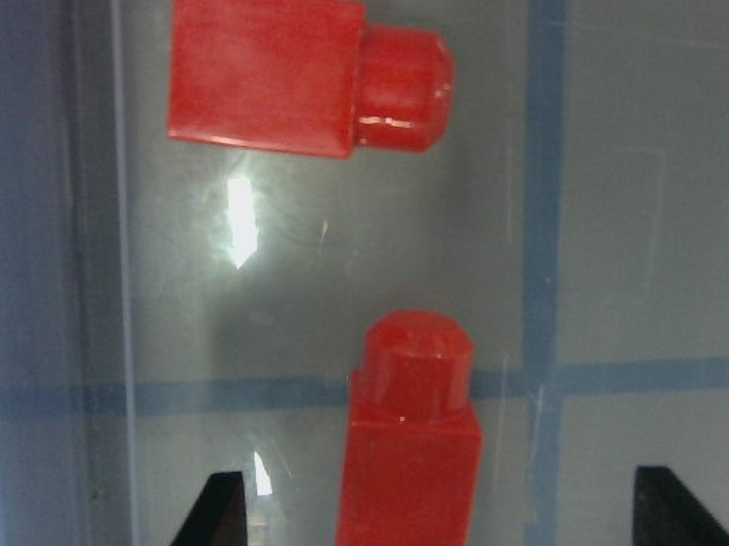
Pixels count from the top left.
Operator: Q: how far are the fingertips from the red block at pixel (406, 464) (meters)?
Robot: 0.018
